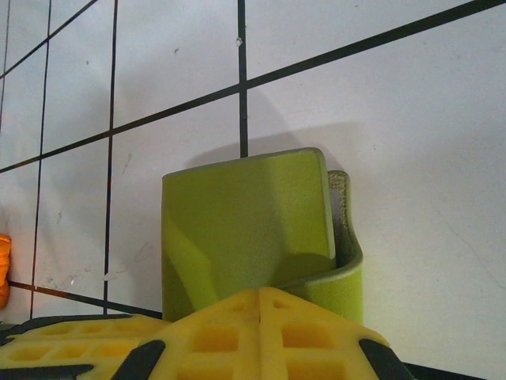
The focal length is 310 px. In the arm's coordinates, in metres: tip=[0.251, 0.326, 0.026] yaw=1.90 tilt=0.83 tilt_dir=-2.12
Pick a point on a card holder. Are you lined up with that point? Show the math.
Card holder: pixel (244, 229)
Going straight down, the gripper lands at: (293, 297)
Gap right in the image: about -0.008 m
Gap up in the image: about 0.024 m
Image right, in the arm's axes = (cos(yaw), sin(yaw)) = (cos(1.90), sin(1.90)) = (-0.323, 0.946)
Image up, in the arm's axes = (-sin(yaw), cos(yaw)) = (-0.946, -0.323)
Move = gap right * image right + gap up * image up = -0.008 * (-0.323, 0.946) + 0.024 * (-0.946, -0.323) = (-0.020, -0.015) m
New position = tip + move = (0.251, 0.326) + (-0.020, -0.015) = (0.231, 0.311) m
Length of the move = sqrt((-0.020)^2 + (-0.015)^2) = 0.025 m
Lined up (within 0.02 m)? 0.025 >= 0.02, so no
